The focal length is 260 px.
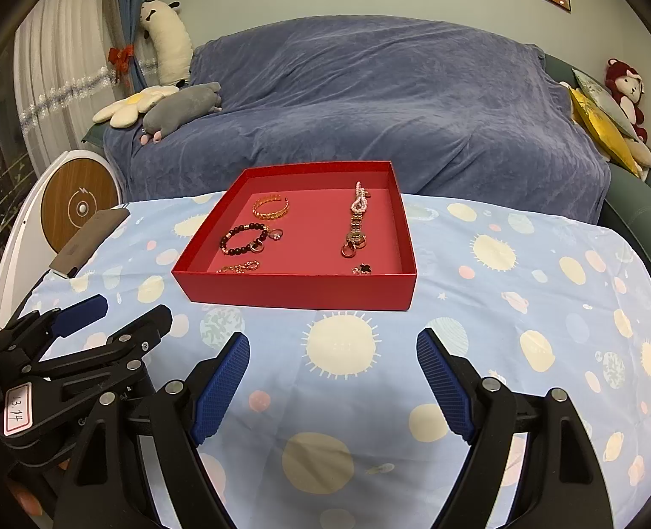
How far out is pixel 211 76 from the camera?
112.5 cm

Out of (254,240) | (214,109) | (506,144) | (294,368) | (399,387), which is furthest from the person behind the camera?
(214,109)

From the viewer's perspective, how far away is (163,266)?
0.32 meters

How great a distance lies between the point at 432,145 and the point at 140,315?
0.81 metres

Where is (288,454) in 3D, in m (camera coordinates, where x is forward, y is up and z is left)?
(0.156, -0.142, 0.028)

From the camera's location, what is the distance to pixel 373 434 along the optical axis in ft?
0.54

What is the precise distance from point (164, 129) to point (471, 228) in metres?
1.21

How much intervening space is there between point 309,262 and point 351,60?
3.547 feet

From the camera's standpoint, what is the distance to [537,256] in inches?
10.68

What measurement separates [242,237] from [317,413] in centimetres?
25.2

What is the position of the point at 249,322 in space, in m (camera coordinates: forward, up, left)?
(0.246, -0.057, 0.075)

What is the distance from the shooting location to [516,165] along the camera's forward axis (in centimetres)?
63.4

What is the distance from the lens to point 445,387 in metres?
0.08

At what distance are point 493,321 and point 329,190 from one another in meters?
0.31

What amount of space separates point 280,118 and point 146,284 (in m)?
0.77

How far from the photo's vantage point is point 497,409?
5.3cm

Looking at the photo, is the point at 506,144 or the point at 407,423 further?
the point at 506,144

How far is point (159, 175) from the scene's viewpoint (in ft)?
2.97

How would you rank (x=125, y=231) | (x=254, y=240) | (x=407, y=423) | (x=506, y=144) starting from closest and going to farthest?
(x=407, y=423)
(x=254, y=240)
(x=125, y=231)
(x=506, y=144)

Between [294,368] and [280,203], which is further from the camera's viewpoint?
[280,203]

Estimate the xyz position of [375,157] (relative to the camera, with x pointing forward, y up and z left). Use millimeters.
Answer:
(737, 323, -149)

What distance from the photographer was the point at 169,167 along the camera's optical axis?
2.882 feet

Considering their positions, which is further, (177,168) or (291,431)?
(177,168)
